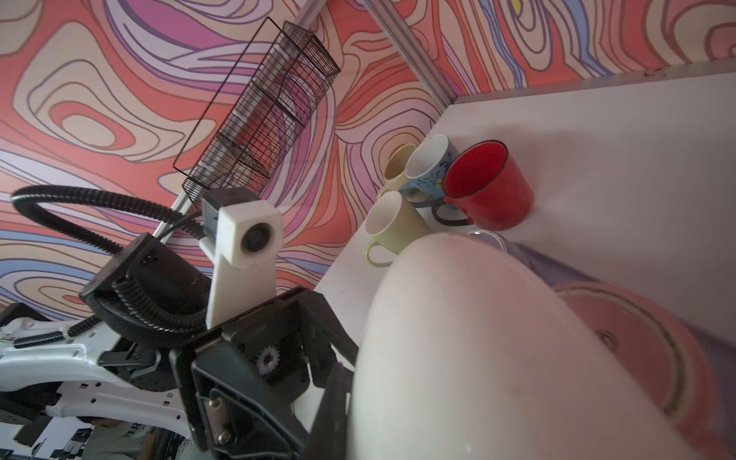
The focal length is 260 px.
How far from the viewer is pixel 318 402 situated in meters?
0.462

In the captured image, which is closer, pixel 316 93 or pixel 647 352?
pixel 647 352

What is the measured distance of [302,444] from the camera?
113mm

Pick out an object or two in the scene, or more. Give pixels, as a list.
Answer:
- ribbed black conduit (100, 197)

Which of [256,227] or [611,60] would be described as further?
[611,60]

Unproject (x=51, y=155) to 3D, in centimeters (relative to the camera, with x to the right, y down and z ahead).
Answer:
(-60.1, -14.0, 51.2)

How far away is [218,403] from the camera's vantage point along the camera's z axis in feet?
0.480

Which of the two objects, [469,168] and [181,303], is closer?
[181,303]

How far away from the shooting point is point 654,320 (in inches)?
5.10

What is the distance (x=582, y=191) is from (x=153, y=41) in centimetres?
75.5

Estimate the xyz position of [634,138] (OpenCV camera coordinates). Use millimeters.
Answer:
(321, -97, 292)

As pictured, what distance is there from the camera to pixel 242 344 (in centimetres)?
16.1

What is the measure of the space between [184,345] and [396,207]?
1.120 feet

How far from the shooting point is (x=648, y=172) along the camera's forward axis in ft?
0.871

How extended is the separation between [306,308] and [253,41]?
586 millimetres

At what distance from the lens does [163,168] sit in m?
0.575

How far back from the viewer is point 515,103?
1.557 feet

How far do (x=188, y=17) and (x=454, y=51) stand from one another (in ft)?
1.799
